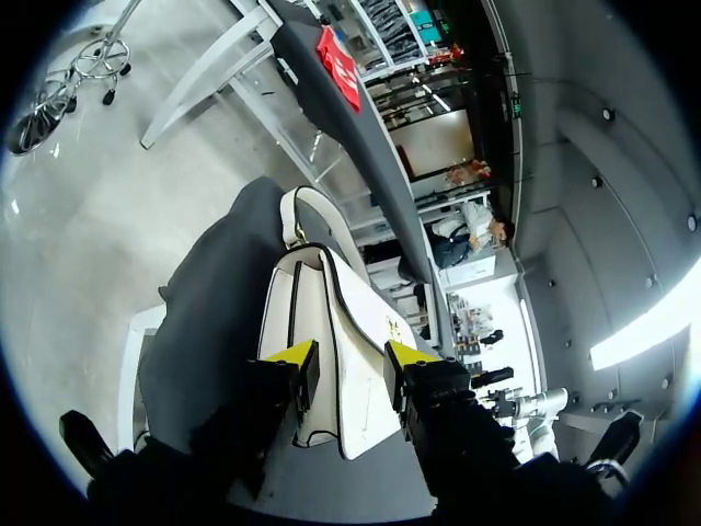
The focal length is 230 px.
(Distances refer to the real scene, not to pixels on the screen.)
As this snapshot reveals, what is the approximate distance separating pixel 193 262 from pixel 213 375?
76 millimetres

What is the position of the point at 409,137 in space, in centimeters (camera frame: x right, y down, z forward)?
(127.9, -268.3, 442.5)

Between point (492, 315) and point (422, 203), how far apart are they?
144.63 inches

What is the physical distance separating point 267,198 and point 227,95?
5.177ft

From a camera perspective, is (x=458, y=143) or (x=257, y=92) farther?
(x=458, y=143)

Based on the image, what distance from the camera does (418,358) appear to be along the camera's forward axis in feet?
0.321

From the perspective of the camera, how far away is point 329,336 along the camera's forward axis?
118 mm

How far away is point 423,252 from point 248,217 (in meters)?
1.290

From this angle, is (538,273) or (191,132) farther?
(538,273)

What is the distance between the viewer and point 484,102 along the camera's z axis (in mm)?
3053

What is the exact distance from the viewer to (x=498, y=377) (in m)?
3.681

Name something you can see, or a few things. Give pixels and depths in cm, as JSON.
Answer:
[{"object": "bag", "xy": [334, 308], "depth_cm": 12.6}]

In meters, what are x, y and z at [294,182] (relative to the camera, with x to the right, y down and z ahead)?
(-0.429, -0.601, 1.670)

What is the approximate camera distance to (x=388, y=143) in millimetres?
1248

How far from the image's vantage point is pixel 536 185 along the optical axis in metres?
3.158

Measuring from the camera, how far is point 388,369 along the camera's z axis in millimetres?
103

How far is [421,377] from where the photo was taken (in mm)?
81
